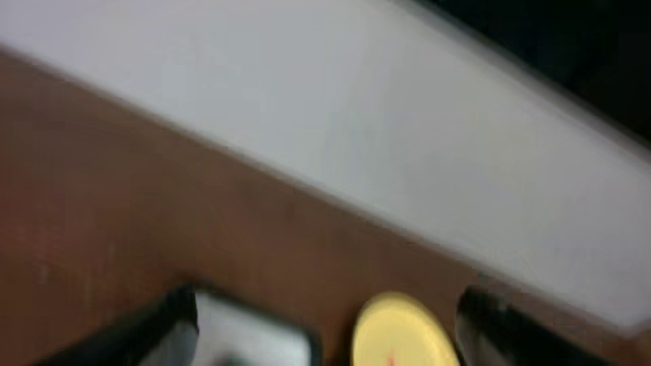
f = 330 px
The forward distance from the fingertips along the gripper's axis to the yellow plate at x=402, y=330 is 0.272 m.
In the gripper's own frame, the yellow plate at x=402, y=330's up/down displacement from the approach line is 0.338 m down.
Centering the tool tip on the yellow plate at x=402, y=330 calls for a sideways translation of 0.110 m right.
